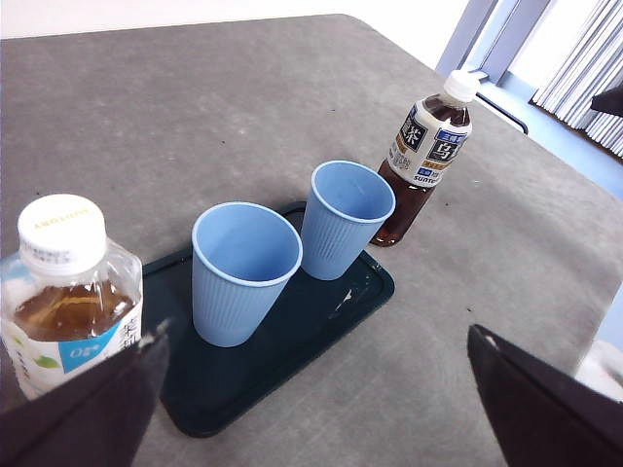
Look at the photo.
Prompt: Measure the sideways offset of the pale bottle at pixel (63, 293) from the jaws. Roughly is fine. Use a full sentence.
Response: The lateral shift required before the jaws line up with the pale bottle at pixel (63, 293) is 0.11m to the left.

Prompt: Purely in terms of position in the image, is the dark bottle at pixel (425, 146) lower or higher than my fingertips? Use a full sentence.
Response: In the image, the dark bottle at pixel (425, 146) appears higher than the fingertips.

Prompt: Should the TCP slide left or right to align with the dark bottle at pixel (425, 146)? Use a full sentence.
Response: To grasp the dark bottle at pixel (425, 146), the jaws have to slide right.

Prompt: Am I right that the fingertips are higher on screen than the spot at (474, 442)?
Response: Yes.

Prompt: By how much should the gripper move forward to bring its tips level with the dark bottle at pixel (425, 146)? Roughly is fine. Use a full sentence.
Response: Along where the gripper points, the separation between its tips and the dark bottle at pixel (425, 146) is 0.34m.

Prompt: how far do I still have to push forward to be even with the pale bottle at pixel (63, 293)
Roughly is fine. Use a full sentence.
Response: The fingertips would come level with the pale bottle at pixel (63, 293) after a forward move of 0.06m.

